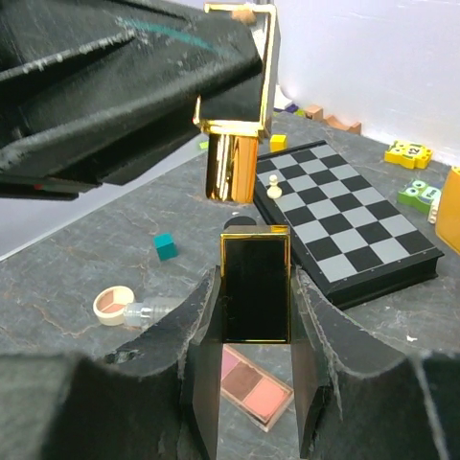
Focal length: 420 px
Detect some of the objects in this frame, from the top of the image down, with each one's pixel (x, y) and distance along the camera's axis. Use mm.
1. yellow cube: [278, 142], 757 mm
2. yellow cube: [408, 155], 694 mm
3. green number block: [418, 195], 609 mm
4. black white chessboard: [352, 241], 516 mm
5. teal cube: [164, 243], 561 mm
6. makeup palette: [263, 397], 404 mm

